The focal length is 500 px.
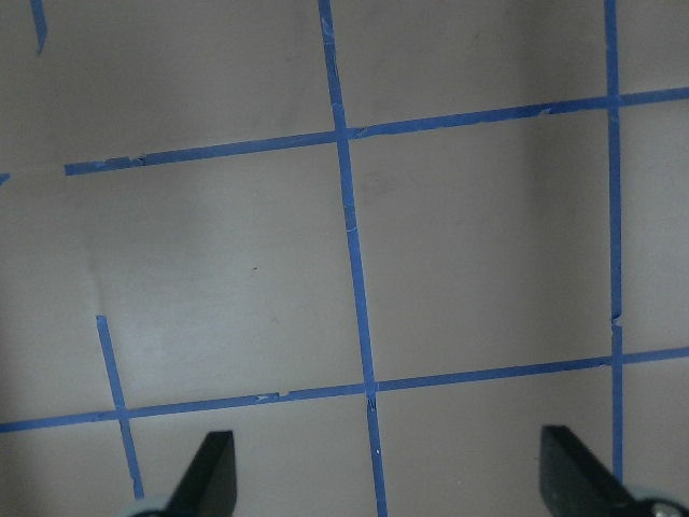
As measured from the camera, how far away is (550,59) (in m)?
0.429

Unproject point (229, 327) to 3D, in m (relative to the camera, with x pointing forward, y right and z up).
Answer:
(0.478, -0.111, -0.066)

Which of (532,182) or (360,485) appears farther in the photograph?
(360,485)

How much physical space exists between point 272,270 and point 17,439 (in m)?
0.316

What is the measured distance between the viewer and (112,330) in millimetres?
479

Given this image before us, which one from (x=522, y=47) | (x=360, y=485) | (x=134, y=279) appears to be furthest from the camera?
(x=360, y=485)

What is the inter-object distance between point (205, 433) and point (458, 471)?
0.845 ft

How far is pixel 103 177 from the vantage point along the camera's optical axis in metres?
0.450

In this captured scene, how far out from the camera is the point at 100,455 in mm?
505

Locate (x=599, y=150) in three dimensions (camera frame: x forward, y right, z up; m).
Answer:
(0.443, 0.224, 0.096)

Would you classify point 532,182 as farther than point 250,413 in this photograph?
No

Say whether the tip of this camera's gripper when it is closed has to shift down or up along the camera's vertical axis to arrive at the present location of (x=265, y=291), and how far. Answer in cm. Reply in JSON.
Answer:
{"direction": "up", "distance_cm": 2.7}

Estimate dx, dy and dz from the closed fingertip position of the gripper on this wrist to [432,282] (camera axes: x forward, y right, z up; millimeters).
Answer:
(308, 68, 35)

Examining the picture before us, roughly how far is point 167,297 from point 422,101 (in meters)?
0.294

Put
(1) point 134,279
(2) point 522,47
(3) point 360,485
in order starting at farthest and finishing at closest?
(3) point 360,485
(1) point 134,279
(2) point 522,47

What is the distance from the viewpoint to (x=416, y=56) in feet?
1.407

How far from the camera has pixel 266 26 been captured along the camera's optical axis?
425mm

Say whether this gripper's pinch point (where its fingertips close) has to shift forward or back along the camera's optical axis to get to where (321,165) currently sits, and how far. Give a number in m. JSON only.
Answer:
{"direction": "forward", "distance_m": 0.287}

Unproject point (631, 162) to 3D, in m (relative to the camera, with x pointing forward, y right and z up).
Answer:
(0.445, 0.254, 0.086)

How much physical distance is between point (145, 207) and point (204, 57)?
14.2 cm

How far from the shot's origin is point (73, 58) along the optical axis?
16.95 inches

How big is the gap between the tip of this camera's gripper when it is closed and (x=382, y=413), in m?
0.349

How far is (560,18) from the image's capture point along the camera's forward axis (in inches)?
16.61

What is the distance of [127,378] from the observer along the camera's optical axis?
488 mm

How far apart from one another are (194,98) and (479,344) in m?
0.345

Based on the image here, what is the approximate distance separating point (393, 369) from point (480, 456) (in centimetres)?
12.9
